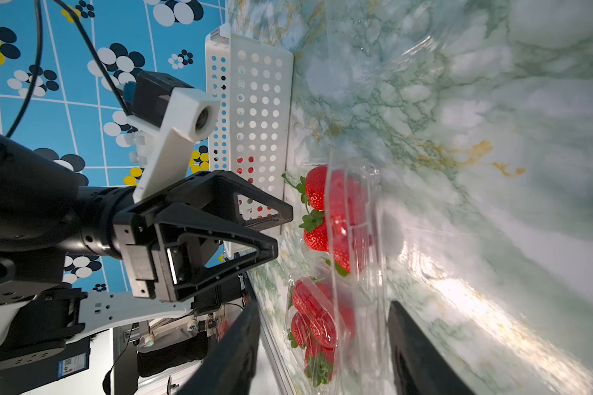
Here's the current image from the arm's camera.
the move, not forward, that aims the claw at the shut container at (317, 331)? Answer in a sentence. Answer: Jog 0mm to the left and 133mm down.
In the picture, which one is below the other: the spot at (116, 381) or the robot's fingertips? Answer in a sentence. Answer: In the picture, the spot at (116, 381) is below the robot's fingertips.
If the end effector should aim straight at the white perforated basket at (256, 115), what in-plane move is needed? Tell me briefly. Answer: 77mm to the left and 28mm up.
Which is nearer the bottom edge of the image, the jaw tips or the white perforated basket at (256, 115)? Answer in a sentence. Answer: The jaw tips are closer to the bottom edge than the white perforated basket at (256, 115).
